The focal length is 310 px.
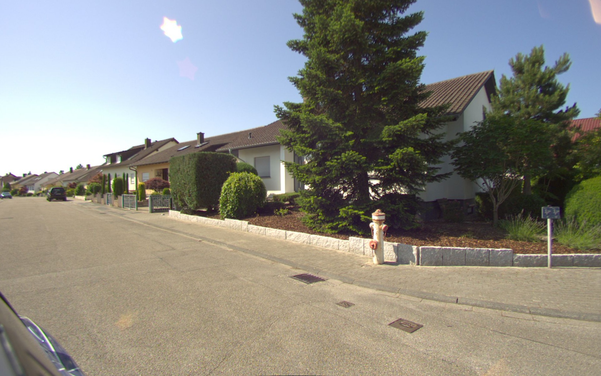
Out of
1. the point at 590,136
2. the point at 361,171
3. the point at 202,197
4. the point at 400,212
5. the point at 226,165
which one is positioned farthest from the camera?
the point at 226,165

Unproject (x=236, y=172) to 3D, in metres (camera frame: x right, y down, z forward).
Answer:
(-2.83, -0.67, 14.77)

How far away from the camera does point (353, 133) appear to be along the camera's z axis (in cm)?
799

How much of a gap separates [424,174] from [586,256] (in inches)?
142

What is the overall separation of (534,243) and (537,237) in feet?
1.93

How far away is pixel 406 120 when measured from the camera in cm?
884

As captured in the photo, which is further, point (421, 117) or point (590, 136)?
point (590, 136)

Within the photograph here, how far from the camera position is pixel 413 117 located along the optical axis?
876cm

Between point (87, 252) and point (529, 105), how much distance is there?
14518 millimetres

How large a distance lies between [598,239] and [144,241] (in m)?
10.8

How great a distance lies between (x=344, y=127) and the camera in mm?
8241

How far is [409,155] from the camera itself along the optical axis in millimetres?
7399

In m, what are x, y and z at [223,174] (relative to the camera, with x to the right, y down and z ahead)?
(-3.28, -0.53, 14.27)

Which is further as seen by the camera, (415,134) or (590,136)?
(590,136)

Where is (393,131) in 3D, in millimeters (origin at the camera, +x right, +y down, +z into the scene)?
(2401, -1318, 7693)

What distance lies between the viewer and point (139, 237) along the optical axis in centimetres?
1003

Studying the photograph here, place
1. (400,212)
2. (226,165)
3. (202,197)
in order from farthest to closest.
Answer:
1. (226,165)
2. (202,197)
3. (400,212)

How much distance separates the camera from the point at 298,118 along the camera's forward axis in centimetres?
851

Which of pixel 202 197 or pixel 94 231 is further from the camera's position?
pixel 202 197

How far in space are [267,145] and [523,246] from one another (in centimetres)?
1264

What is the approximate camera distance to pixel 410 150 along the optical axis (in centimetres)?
726

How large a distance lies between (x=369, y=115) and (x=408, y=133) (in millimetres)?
1432

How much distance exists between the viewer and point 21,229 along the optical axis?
40.8 feet
